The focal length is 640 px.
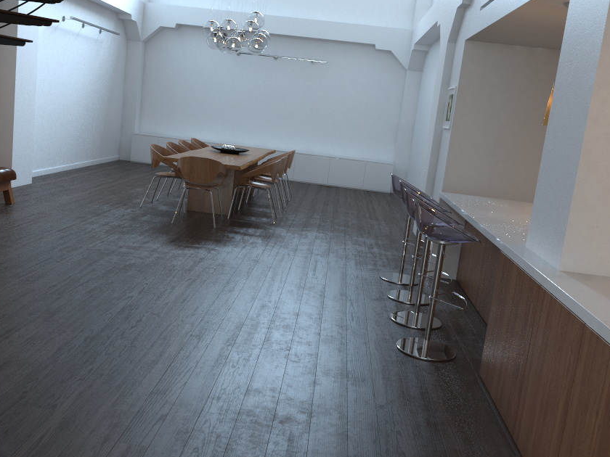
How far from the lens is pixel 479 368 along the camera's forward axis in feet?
13.8

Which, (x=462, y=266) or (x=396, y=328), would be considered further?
(x=462, y=266)

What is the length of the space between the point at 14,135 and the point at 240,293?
5.24 metres

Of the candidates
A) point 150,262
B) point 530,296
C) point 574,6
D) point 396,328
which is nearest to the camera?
point 530,296

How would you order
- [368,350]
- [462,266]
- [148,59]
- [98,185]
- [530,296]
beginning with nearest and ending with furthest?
1. [530,296]
2. [368,350]
3. [462,266]
4. [98,185]
5. [148,59]

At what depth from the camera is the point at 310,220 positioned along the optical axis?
9007 millimetres

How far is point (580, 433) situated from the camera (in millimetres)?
2500

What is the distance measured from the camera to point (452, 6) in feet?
26.3

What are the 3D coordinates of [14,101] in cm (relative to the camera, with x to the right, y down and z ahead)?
(-393, -171, 855)

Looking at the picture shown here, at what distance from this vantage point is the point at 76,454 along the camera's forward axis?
2.66m

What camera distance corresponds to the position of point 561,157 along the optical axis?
3.45 meters

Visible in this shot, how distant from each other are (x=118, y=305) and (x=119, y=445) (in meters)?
1.90

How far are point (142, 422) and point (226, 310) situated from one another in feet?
5.81

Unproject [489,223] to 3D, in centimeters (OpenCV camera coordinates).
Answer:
(132, -3, 464)

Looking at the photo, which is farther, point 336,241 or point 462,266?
point 336,241

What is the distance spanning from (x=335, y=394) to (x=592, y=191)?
5.54ft

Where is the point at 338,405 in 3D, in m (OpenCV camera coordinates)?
(0.17, 0.93, 3.42)

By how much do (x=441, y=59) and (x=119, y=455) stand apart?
701cm

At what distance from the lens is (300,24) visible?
43.2 ft

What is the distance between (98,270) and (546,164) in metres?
3.57

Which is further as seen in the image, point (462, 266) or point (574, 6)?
point (462, 266)

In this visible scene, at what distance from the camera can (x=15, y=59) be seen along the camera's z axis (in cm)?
845

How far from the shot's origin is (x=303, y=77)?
13.7 m
